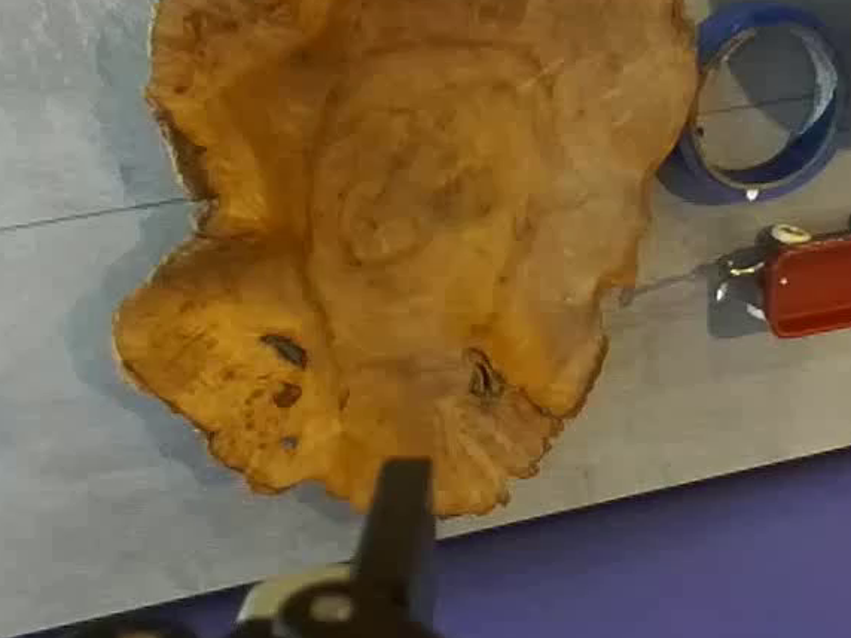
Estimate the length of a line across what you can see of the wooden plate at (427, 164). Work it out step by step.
Actual size ≈ 23.1 cm
Edges: (153, 114), (641, 247)
Size in pixels = √((641 - 153)² + (247 - 114)²) = 506 px
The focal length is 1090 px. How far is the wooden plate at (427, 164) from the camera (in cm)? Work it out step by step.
Distance from the camera = focal length × actual size / size in pixels = 1090 × 23.1 / 506 = 49.8 cm
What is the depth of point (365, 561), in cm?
12.8
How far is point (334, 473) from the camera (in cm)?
54.4
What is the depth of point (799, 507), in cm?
66.9
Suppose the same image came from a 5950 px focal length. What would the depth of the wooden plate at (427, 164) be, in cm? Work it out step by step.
Distance from the camera = focal length × actual size / size in pixels = 5950 × 23.1 / 506 = 271.6 cm
